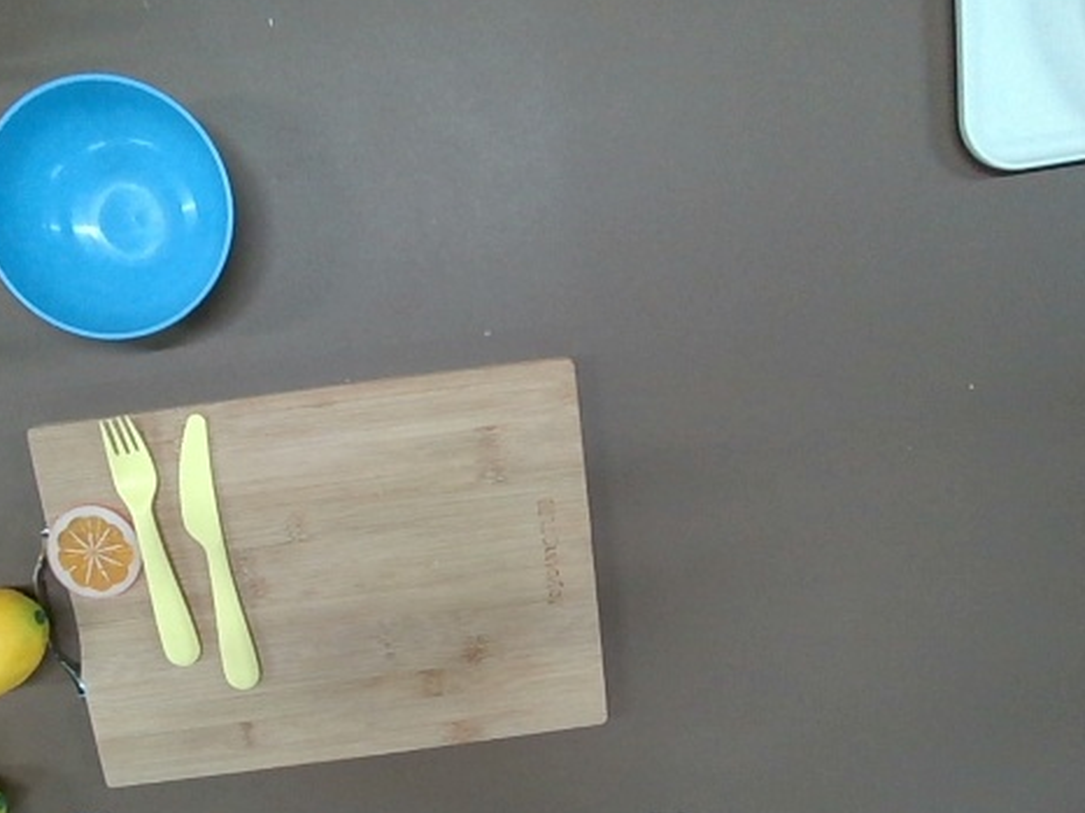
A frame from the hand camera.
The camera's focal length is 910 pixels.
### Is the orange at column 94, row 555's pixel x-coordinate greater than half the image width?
no

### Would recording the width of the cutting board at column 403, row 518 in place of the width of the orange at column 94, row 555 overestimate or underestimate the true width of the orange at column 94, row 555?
overestimate

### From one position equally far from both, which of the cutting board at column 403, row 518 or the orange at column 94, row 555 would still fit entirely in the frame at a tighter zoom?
the orange

